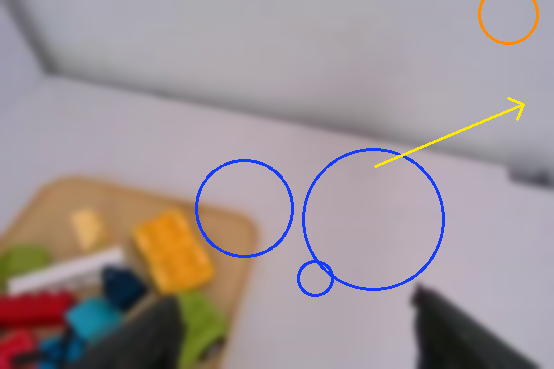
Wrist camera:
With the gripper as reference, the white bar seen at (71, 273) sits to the left.
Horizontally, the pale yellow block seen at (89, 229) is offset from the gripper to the left.
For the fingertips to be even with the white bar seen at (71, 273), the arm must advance 187 millimetres.
